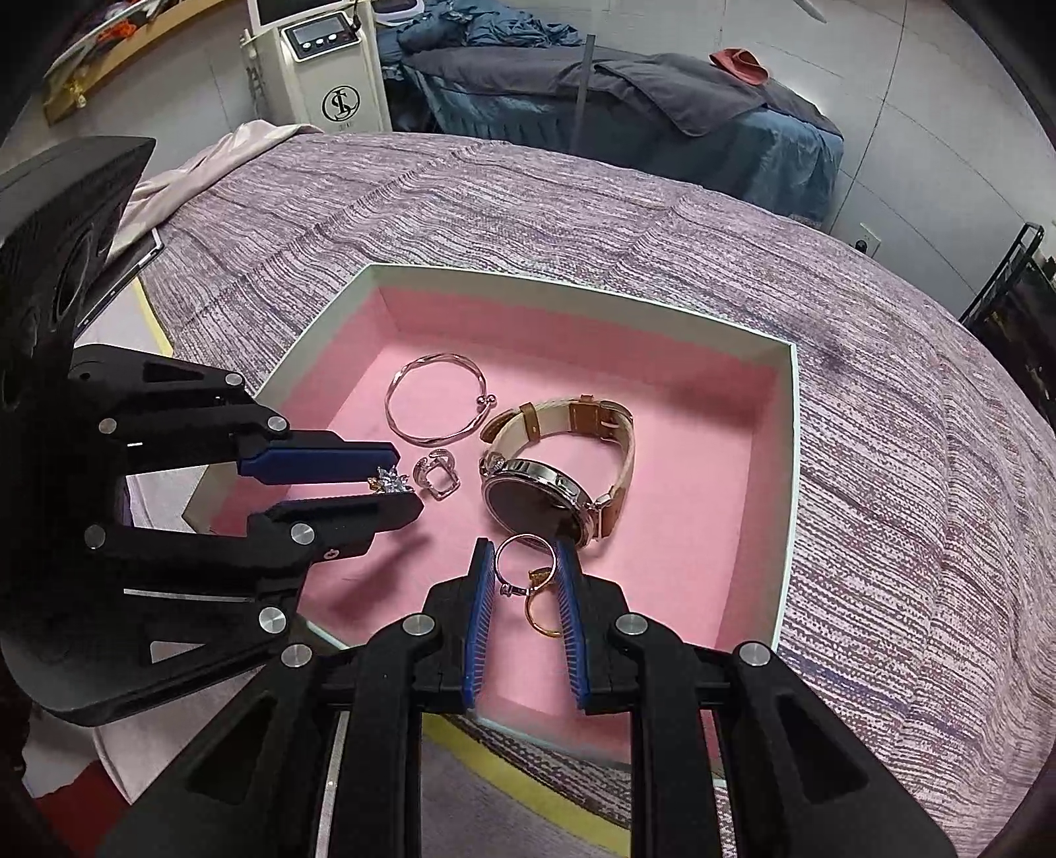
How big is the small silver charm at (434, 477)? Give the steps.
Real size: about 1.8 cm
Opposite edges: (424, 488), (454, 458)
Size in pixels = sqrt((454 - 424)^2 + (488 - 458)^2) = 42 px
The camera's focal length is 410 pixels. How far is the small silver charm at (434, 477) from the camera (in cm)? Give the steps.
Distance from the camera = focal length * real size / size in pixels = 410 * 1.8 / 42 = 17.6 cm
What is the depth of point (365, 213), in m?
0.283
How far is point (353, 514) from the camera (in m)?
0.116
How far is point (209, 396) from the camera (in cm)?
10.7
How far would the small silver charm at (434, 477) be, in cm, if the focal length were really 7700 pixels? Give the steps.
Distance from the camera = focal length * real size / size in pixels = 7700 * 1.8 / 42 = 330.0 cm
